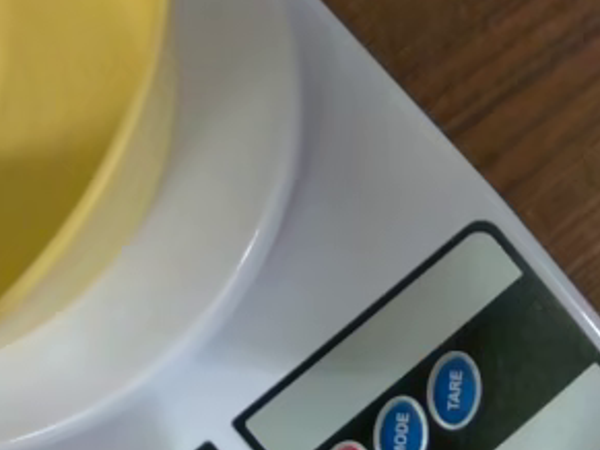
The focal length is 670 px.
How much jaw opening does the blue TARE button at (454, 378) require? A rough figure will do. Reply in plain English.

To fit around the blue TARE button at (454, 378), the fingers should spread 11 millimeters.

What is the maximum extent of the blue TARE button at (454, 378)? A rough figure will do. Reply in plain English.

Lengthwise, the blue TARE button at (454, 378) comes in at around 16 millimeters.

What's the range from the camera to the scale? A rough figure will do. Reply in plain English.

In camera coordinates, the scale has a depth of 138 millimeters.

